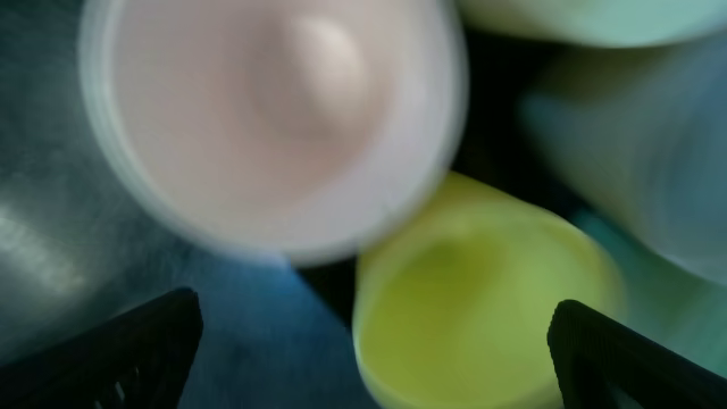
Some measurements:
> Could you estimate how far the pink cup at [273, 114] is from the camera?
about 164 mm
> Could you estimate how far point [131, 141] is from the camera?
about 80 mm
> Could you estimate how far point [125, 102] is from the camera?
about 78 mm
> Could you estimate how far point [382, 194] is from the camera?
about 94 mm
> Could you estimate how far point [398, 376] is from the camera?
about 116 mm
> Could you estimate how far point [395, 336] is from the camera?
about 120 mm
